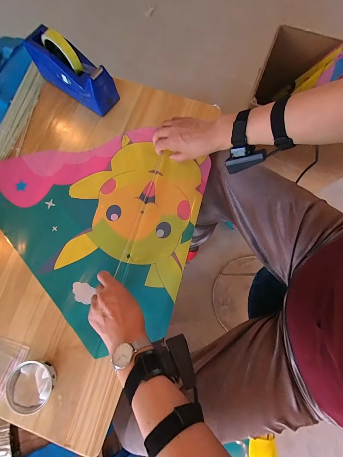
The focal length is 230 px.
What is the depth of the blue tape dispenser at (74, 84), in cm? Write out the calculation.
Endpoints: (26, 38), (116, 103)
Physical size: about 25.4 cm
Apparent size = sqrt((116 - 26)^2 + (103 - 38)^2) = 111 px
Distance = focal length * physical size / apparent size = 230 * 25.4 / 111 = 52.6 cm
